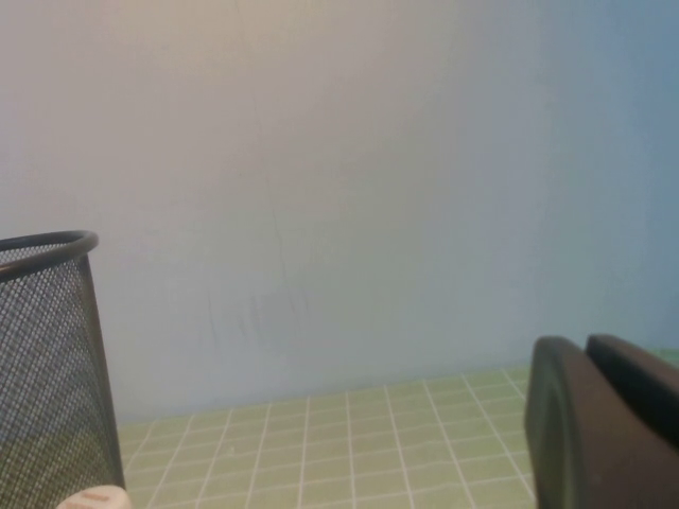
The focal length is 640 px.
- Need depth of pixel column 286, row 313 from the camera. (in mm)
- Around 770 mm.
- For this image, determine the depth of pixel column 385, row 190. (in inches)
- Around 28.8 in.
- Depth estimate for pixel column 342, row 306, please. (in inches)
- Around 30.2 in.
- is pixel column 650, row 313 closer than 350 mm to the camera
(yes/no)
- No.
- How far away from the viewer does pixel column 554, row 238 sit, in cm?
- Around 74.1 cm.
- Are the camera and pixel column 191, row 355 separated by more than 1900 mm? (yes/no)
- No.
